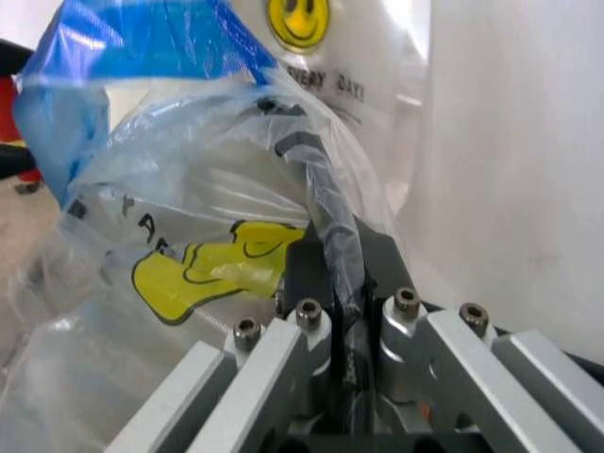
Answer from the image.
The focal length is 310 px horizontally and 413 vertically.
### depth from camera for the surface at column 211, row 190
Estimated at 16.1 cm.

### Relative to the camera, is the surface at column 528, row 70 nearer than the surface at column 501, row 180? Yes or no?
Yes.

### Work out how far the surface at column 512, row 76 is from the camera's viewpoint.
It's 31.9 cm away.

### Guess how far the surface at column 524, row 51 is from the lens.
30.6 cm.

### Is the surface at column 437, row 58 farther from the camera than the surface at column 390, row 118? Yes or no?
Yes.

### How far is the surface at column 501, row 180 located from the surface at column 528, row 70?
About 9.6 cm apart.

